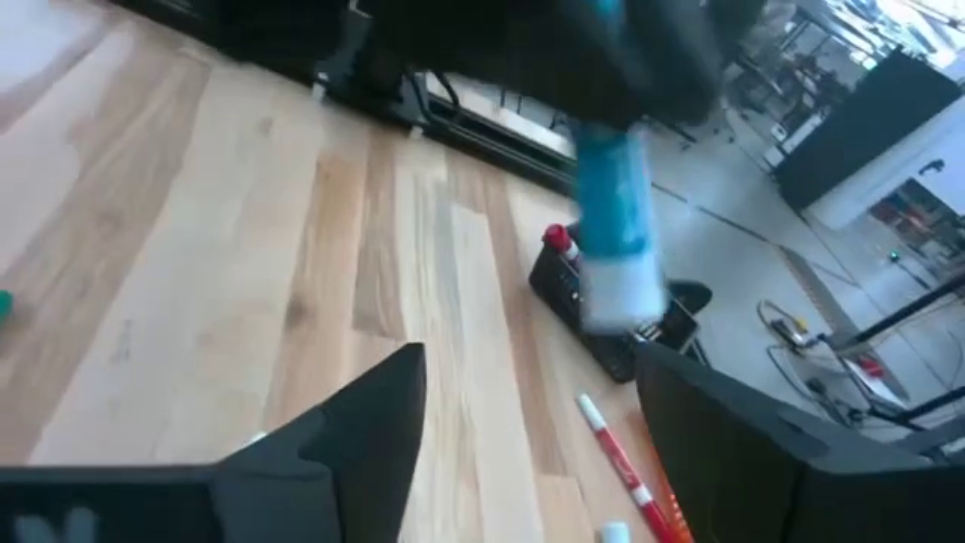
How far is the pink marker at 635,484 displaced vertically from the end effector's aim, in the end effector frame? A rough figure will do. -> down 216 millimeters
How should I move, left or right, to get my gripper in line with the pink marker at 635,484? -> right
Would a 100 millimeters advance of the TCP along its approach vector fall short of the pink marker at 635,484? True or false? -> true
